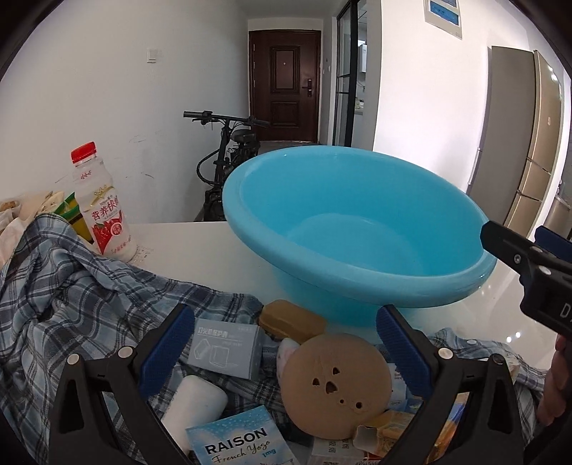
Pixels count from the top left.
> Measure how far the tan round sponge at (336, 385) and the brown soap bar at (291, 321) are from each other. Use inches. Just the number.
2.8
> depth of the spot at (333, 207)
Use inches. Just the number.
13.7
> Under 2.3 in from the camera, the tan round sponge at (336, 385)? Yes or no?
No
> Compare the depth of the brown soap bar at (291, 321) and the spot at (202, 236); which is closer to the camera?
brown soap bar at (291, 321)
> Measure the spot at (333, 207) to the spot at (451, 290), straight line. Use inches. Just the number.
10.2
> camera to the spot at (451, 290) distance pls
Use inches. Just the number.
4.1
